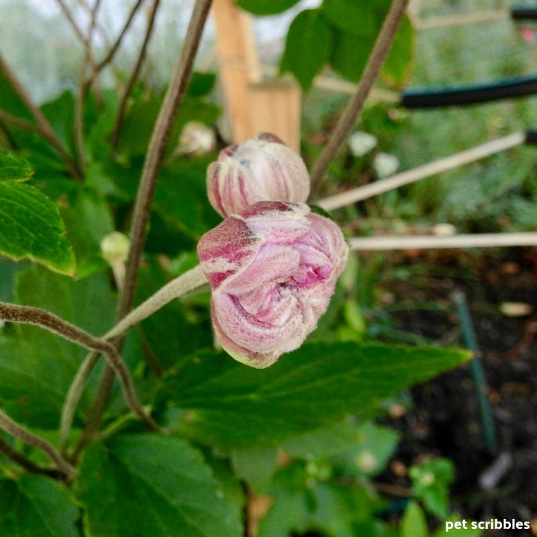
[request] ok so the plant stem at column 116, row 332 and the green leaf at column 291, row 388, which one is further away from the camera in this shot
A. the plant stem
B. the green leaf
[reply] B
[request] How long is the green leaf at column 291, row 388 at its longest point?
A. 0.014 meters
B. 0.059 meters
C. 0.028 meters
[reply] B
[request] the japanese anemone bud at column 270, row 278, width
[reply] 0.019 meters
[request] distance from camera to the japanese anemone bud at column 270, row 278?
A. 0.121 meters
B. 0.059 meters
[reply] A
